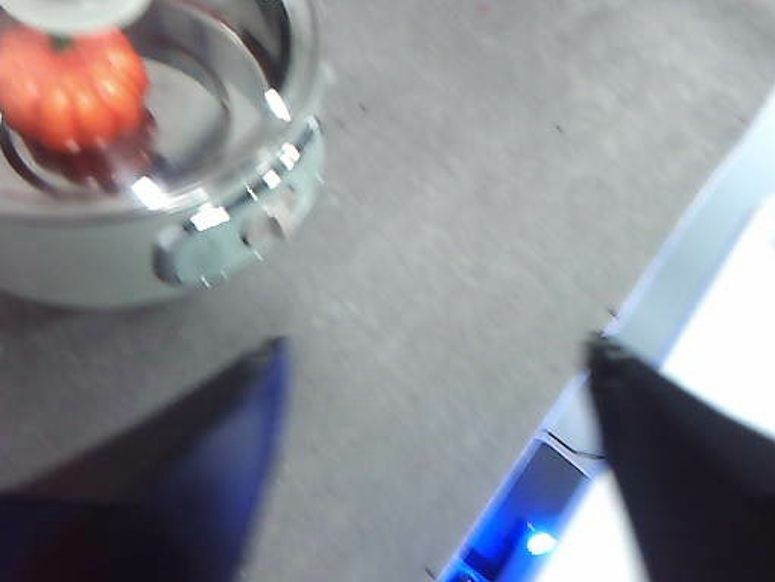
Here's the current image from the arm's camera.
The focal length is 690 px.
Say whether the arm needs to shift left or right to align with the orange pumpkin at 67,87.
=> Left!
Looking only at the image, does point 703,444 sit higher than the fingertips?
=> No.
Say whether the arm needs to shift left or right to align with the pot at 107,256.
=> Left!
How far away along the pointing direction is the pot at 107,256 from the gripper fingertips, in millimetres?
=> About 202 millimetres, forward only.
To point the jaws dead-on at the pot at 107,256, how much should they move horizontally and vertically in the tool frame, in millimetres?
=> The gripper should go 164 millimetres left and 67 millimetres down.
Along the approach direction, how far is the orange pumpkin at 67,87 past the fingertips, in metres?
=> The orange pumpkin at 67,87 is 0.27 metres ahead.
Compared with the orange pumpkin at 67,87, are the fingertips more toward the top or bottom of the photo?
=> The fingertips are closer to the bottom edge than the orange pumpkin at 67,87.
